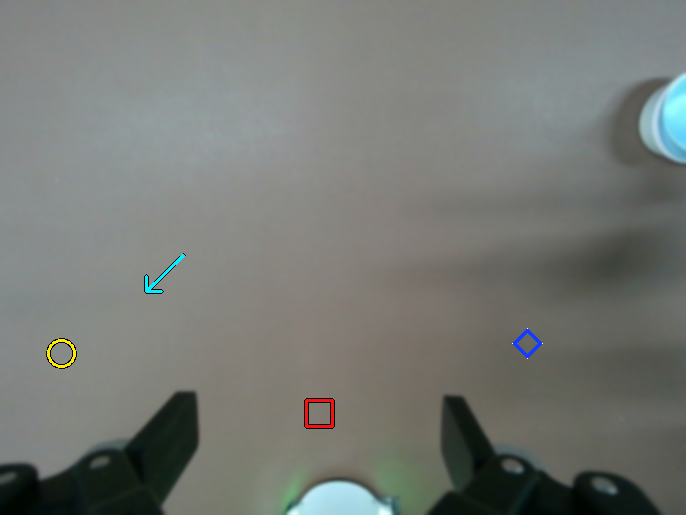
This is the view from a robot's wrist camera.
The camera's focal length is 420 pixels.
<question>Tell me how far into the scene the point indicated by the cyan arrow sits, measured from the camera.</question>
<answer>63.1 cm</answer>
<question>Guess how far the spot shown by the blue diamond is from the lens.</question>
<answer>64.5 cm</answer>
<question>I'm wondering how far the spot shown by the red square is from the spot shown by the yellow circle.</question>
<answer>42.2 cm</answer>
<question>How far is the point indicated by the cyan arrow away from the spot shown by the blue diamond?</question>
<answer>59.4 cm</answer>
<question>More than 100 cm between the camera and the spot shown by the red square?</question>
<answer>nope</answer>
